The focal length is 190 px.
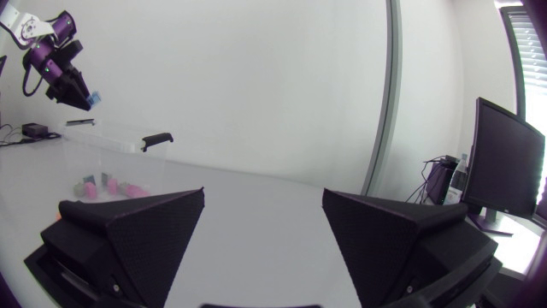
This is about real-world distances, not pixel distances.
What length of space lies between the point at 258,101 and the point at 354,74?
1.564ft

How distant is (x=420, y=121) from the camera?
0.962 meters

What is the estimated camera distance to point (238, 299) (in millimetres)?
213

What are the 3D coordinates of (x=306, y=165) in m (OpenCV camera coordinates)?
(0.182, 0.096, 0.857)

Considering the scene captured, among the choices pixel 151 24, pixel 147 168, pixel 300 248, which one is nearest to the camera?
pixel 147 168

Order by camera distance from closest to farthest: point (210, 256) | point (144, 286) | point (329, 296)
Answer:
point (144, 286), point (329, 296), point (210, 256)

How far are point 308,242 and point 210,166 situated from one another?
53.2 cm

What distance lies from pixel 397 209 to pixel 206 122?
30.11 inches

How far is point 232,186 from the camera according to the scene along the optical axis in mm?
636

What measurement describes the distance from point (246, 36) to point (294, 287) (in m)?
0.825

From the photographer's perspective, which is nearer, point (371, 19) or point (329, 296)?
point (329, 296)

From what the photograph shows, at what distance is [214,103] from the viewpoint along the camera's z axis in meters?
0.745

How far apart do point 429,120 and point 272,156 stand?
1.123 m

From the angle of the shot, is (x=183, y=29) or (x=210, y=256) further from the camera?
(x=183, y=29)

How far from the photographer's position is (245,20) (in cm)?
69.5

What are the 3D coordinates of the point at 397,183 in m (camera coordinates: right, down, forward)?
(0.826, 0.248, 1.006)

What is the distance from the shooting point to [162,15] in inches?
24.72

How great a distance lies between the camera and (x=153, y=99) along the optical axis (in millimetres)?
698

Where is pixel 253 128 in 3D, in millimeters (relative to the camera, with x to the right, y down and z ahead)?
(-50, -63, 789)

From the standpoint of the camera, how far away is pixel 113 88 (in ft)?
2.134

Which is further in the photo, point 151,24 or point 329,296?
point 151,24

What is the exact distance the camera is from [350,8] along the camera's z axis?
29.15 inches

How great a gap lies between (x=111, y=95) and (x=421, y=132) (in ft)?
5.773
